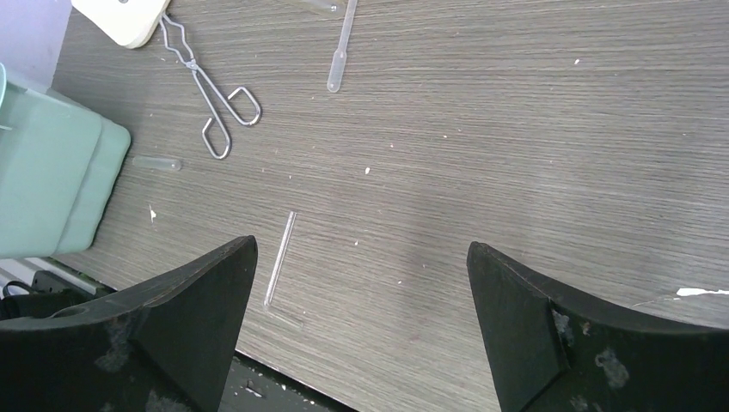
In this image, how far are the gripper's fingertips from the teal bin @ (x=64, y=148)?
16.3 inches
